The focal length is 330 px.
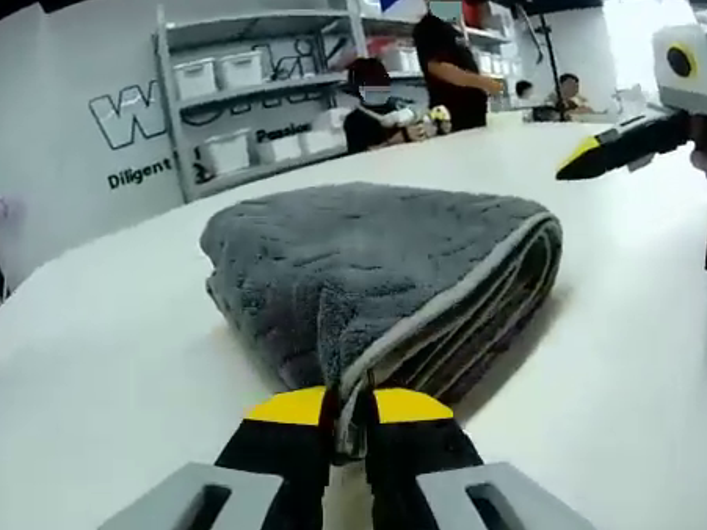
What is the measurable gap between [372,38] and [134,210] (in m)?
2.877

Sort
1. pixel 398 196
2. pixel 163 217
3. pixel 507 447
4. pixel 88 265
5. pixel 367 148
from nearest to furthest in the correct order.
pixel 507 447, pixel 398 196, pixel 88 265, pixel 163 217, pixel 367 148

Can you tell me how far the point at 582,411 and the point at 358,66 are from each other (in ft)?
5.978

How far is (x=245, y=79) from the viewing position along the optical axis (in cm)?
184.7

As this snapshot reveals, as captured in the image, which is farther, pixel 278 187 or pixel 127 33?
pixel 127 33

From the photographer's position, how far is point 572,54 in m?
3.878

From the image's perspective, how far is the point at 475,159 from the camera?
69.9 cm

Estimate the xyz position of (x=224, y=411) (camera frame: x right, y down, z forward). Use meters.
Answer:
(-0.068, 0.080, 0.158)

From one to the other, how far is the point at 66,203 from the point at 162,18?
1.512 m

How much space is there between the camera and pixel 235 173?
202.6cm

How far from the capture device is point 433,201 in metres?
0.208

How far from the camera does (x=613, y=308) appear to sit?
16.3 centimetres

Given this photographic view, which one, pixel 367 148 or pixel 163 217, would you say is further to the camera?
pixel 367 148

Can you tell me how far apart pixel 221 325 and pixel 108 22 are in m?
2.943

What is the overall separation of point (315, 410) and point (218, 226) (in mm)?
140

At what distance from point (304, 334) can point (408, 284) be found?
4.6cm

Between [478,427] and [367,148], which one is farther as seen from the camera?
[367,148]

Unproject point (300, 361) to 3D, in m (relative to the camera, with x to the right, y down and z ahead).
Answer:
(-0.022, 0.040, 0.132)

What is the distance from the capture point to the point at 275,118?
2638 millimetres

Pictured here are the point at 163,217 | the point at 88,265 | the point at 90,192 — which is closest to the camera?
the point at 88,265

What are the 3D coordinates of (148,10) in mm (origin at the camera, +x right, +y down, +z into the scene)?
(-1663, -2024, 1694)

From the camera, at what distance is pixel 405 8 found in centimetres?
316.8

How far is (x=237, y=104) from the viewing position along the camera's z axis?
2.403 metres
